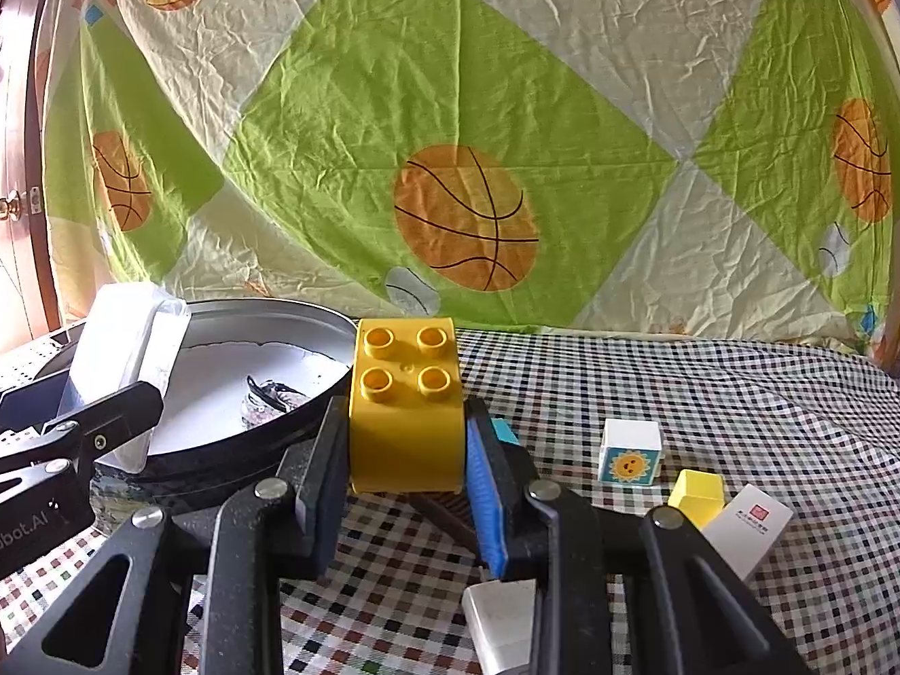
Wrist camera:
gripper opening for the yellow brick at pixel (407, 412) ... 31 mm
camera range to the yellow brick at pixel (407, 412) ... 109 mm
